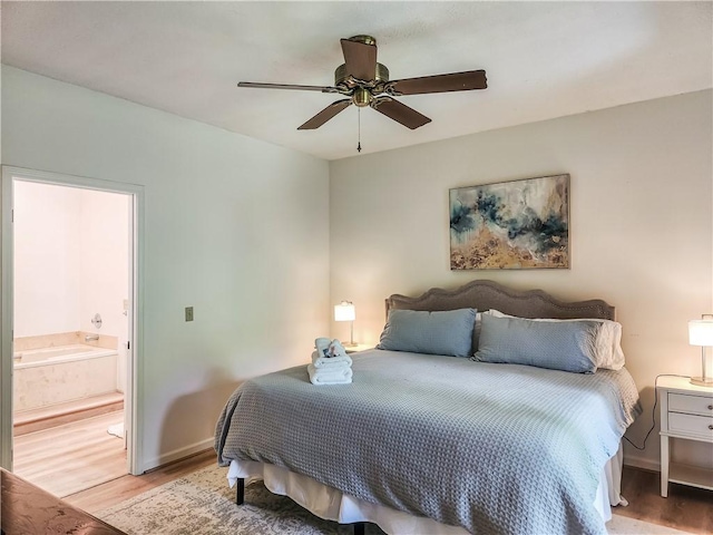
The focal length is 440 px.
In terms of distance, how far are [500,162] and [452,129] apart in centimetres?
50

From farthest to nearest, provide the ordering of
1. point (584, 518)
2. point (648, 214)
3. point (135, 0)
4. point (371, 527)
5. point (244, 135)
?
point (244, 135) > point (648, 214) > point (371, 527) > point (135, 0) > point (584, 518)

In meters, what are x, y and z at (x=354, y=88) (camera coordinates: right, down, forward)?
(-0.01, -0.92, 2.27)

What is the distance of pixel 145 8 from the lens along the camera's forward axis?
201cm

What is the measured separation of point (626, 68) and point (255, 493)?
3.46 metres

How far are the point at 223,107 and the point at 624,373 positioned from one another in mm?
3362

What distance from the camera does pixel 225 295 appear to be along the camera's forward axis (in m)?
3.78

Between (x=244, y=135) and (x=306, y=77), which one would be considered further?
(x=244, y=135)

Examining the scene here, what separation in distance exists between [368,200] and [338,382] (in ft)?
8.28

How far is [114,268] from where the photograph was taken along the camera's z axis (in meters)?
5.09

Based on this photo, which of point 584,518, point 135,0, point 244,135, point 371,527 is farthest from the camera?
point 244,135

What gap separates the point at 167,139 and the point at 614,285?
11.6ft

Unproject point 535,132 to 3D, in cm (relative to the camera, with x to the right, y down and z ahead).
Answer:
(147, -111, 365)

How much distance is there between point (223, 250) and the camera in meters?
3.77

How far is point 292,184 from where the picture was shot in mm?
4473

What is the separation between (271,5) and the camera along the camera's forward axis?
6.47 feet

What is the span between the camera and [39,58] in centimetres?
248

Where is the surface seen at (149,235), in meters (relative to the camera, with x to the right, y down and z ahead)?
(-1.52, -0.23, 3.25)

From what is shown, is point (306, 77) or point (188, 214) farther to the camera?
point (188, 214)

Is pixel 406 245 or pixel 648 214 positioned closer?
pixel 648 214

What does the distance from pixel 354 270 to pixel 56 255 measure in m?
3.60

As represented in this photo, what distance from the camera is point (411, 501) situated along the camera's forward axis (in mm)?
1896

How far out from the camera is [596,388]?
2480 mm
